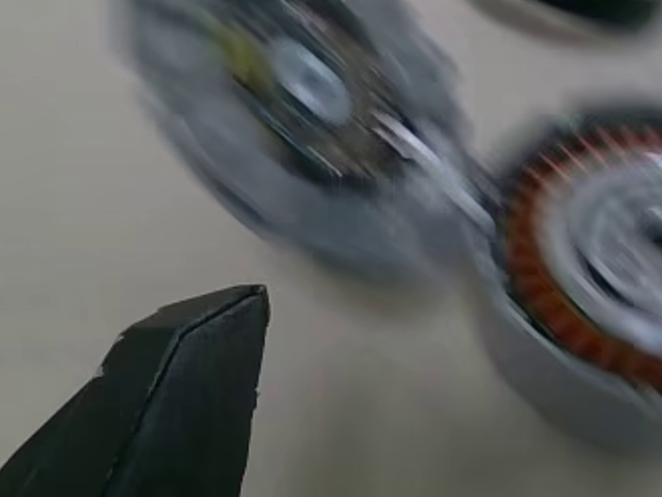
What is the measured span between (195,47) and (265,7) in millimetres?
27

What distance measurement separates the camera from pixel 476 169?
0.582 feet

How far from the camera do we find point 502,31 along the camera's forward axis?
0.822 ft

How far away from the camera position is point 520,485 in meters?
0.159

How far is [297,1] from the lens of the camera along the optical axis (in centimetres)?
16.5

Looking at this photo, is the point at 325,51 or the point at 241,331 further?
the point at 325,51

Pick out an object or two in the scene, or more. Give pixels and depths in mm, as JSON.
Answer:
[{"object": "motor housing", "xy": [650, 259], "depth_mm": 167}]

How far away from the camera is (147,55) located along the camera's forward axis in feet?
0.412

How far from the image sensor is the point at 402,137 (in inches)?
6.64

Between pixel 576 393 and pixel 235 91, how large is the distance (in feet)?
0.287

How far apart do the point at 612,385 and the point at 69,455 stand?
11.0cm

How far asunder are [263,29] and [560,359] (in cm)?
8.6

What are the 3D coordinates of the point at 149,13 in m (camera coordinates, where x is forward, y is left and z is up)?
(0.130, 0.029, 0.038)

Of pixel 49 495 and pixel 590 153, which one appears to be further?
pixel 590 153

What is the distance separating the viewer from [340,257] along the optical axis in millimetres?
136

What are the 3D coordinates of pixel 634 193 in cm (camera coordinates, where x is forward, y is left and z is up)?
(18.0, -7.1, 1.3)

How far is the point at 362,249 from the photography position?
14.2cm
